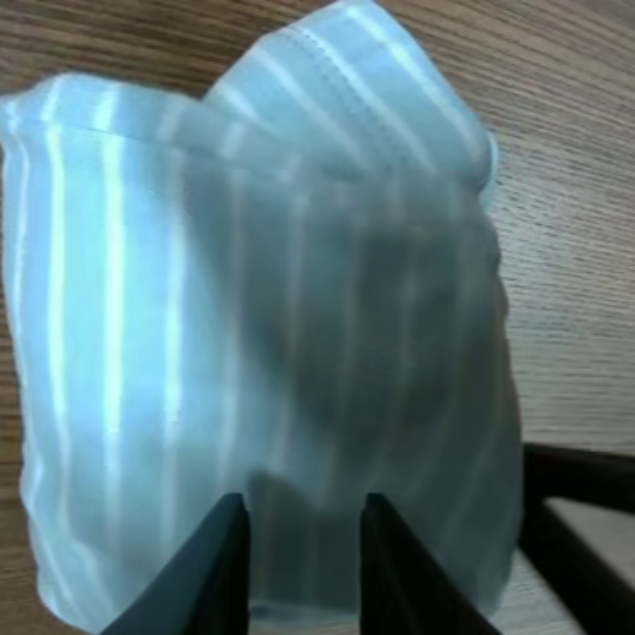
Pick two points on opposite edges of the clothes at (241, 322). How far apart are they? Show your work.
Real span ≈ 9.1 cm
Opposite edges: (14, 342), (506, 300)
Span in pixels = √((506 − 14)² + (342 − 300)²) = 494 px
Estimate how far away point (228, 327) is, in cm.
9.6
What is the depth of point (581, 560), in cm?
12.5
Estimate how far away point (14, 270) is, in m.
0.100
